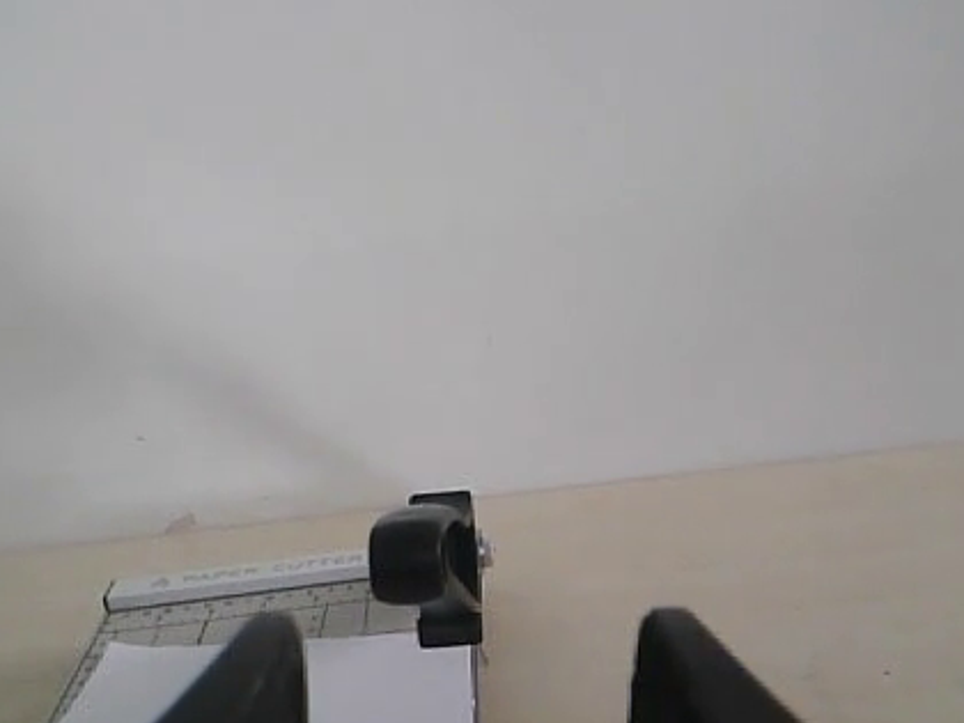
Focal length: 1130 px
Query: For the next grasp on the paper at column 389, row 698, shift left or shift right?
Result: Left
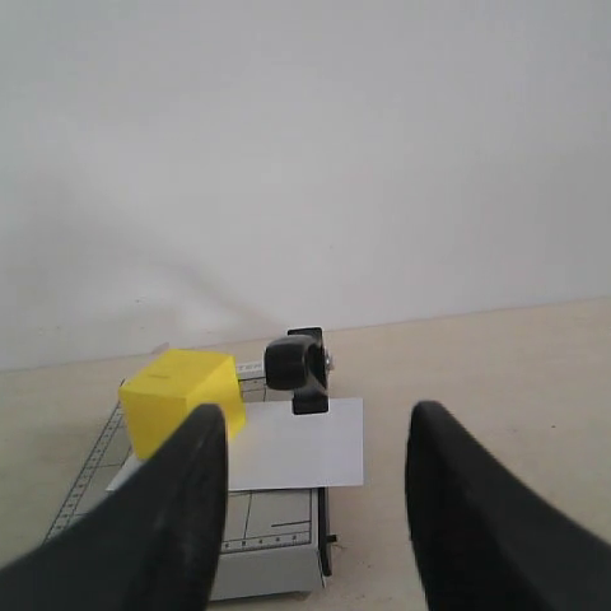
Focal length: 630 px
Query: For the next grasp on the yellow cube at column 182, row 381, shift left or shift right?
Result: Left
